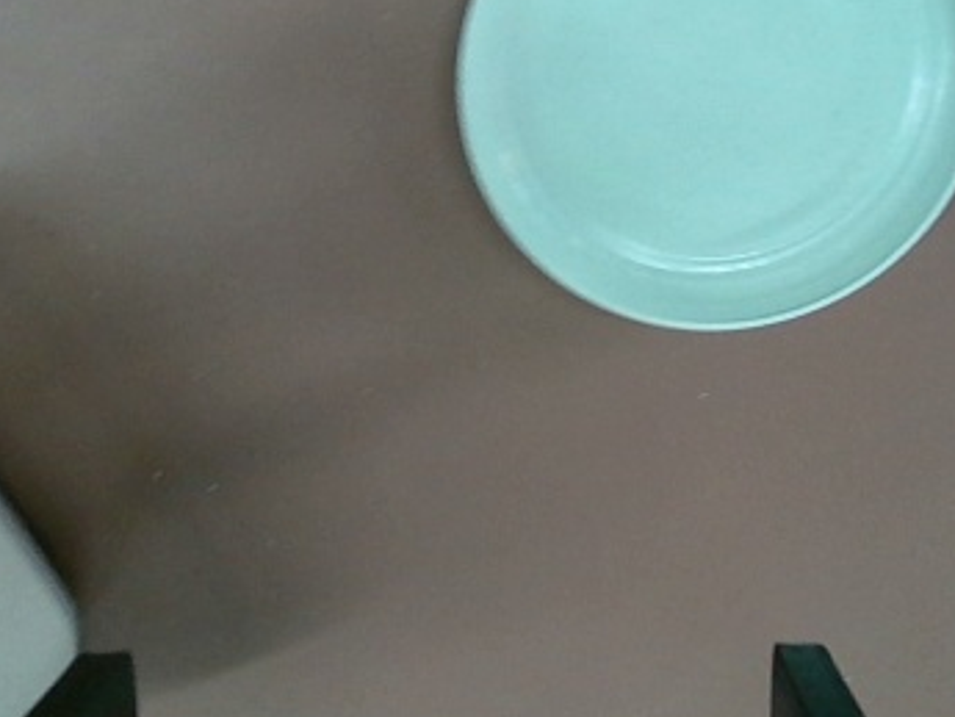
How far ahead of your fingertips is the blue plate located at [726, 48], counting only the way the gripper faces? Tell me briefly.
Answer:
10.5 inches.
you need to point at the blue plate located at [726, 48] - up or down in your camera picture? Tell me briefly.
Answer:
Needs to go up.
The blue plate located at [726, 48] sits on which side of the fingers, left or right? Tell me briefly.
Answer:
Pretty sure it's right.
